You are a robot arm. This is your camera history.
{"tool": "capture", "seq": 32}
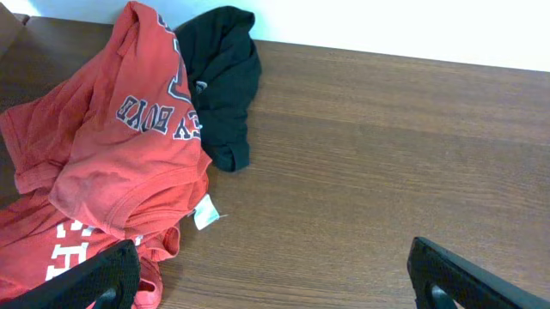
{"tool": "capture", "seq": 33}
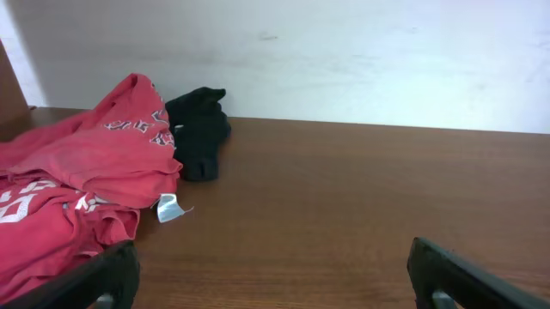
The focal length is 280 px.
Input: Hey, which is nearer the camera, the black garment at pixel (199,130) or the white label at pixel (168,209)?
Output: the white label
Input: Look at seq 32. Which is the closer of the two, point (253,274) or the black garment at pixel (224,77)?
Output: point (253,274)
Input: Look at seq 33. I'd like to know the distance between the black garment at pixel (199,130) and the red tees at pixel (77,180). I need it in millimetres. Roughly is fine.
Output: 220 mm
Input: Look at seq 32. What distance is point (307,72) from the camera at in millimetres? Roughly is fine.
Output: 469 mm
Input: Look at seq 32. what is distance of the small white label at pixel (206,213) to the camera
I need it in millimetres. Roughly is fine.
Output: 371 mm
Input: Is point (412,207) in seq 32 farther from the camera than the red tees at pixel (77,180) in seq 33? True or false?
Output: true
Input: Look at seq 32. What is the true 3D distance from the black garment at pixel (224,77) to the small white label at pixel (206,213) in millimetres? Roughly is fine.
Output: 198 mm
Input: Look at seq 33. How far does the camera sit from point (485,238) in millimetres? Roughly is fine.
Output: 330 mm
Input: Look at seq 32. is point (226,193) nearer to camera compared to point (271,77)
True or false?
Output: true
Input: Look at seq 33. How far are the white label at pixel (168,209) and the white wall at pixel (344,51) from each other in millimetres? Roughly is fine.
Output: 434 mm
